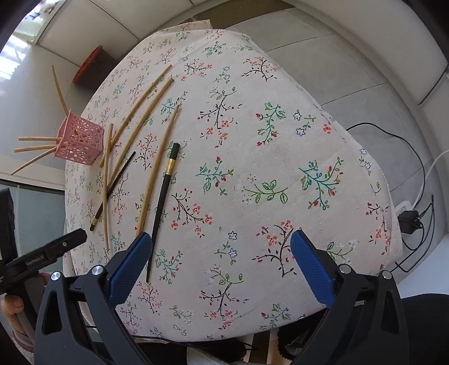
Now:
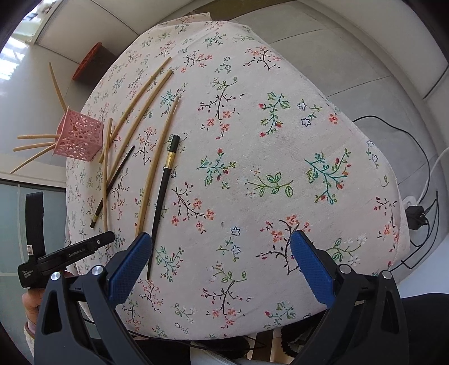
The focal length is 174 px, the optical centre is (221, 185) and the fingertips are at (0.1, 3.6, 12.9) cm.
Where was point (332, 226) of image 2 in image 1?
[324, 230]
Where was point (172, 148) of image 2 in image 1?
[172, 155]
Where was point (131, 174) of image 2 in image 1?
[131, 179]
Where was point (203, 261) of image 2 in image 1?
[201, 264]
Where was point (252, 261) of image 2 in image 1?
[249, 264]
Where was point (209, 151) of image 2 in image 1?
[208, 159]
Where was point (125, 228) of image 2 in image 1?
[124, 232]
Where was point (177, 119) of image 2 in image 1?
[177, 126]
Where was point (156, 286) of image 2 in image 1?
[155, 288]
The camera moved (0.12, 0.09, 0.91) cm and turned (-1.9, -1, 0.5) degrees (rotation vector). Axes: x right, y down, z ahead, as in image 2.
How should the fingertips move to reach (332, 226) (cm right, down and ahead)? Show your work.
Match in image 1: (324, 230)
Lens distortion: too large to triangulate
Depth ≈ 12.9 cm
Right of the camera ≈ 9.9 cm
Down from the camera ≈ 3.6 cm
From the fingertips = (right, down, depth) − fingertips = (9.9, 3.6, 12.9) − (0.1, 3.6, 12.9) = (9.8, 0.0, 0.0) cm
Would closing now pinch that exact spot? no
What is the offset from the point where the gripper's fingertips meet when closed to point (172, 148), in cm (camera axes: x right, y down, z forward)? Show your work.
Match in image 1: (172, 155)
Lens distortion: small
Without the rotation = (172, 155) rotated by (1.9, 1, -0.5) degrees = (175, 150)
Shift in x = 175 − 172 = 3 px, too small to triangulate
Depth ≈ 19.9 cm
Right of the camera ≈ -5.9 cm
Down from the camera ≈ -4.5 cm
From the fingertips = (right, down, depth) − fingertips = (-5.9, -4.5, 19.9) − (0.1, 3.6, 12.9) = (-6.0, -8.1, 7.0) cm
Would closing now pinch that exact spot? no
